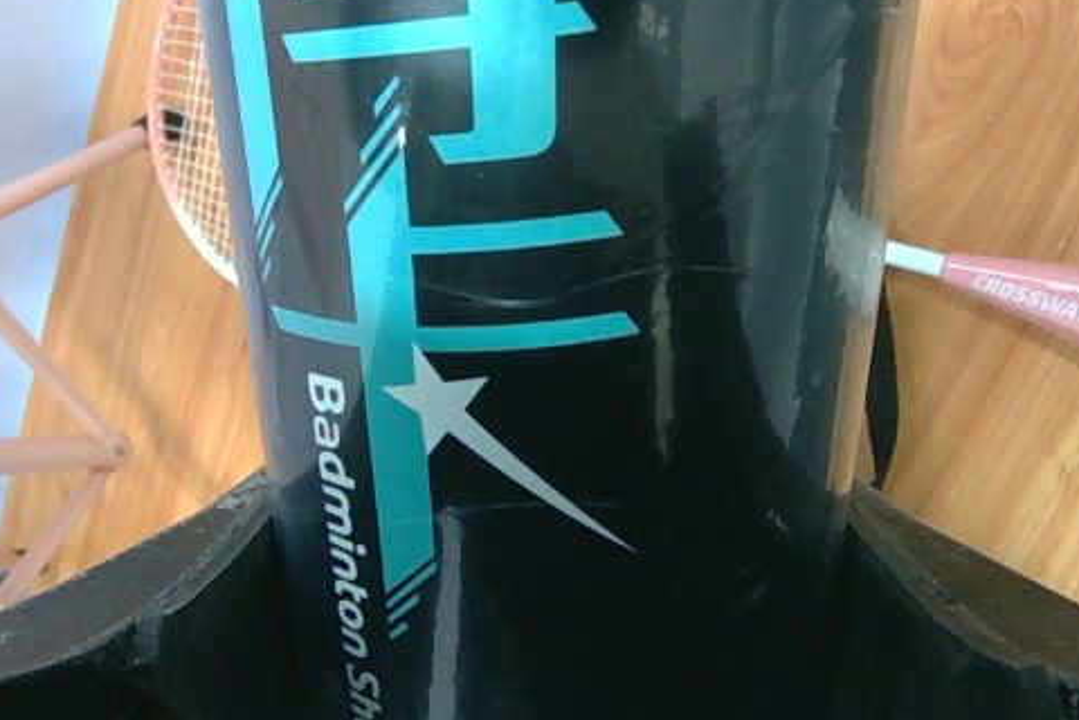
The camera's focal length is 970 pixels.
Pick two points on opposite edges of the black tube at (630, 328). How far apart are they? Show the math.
True size ≈ 5.4 cm
Edge pixels: (252, 328), (871, 328)
Apparent size = 871 - 252 = 619 px
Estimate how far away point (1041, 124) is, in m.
0.27
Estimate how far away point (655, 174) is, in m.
0.07
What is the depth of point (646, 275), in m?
0.07
